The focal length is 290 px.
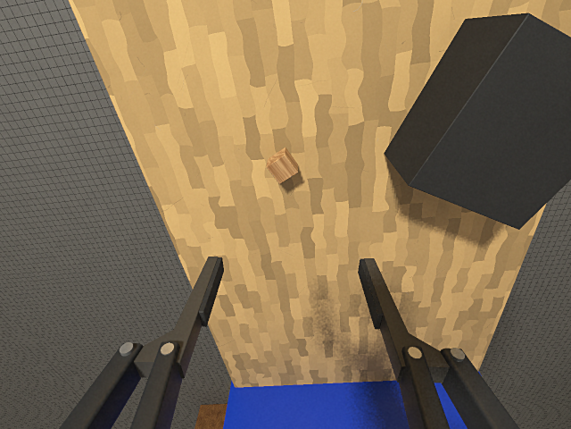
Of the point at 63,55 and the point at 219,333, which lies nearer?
the point at 219,333

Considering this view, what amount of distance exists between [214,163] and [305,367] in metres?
0.503

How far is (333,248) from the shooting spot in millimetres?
454

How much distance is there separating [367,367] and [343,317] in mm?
181

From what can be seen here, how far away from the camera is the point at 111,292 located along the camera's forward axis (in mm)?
1578

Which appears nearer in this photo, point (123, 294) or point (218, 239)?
point (218, 239)

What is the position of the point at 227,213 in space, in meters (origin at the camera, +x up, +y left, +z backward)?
(0.002, 0.087, -0.424)

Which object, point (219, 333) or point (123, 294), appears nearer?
point (219, 333)

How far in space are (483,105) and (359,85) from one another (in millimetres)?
130

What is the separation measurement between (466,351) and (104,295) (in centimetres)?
171.5

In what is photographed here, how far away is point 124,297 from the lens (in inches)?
62.80

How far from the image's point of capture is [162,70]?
324 mm

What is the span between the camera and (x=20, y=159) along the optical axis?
1.168m

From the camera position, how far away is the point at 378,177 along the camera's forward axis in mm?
387

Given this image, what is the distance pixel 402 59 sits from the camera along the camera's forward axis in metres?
0.312

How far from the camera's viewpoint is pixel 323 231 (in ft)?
1.433

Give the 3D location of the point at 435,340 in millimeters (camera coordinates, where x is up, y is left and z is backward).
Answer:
(-254, -303, -574)
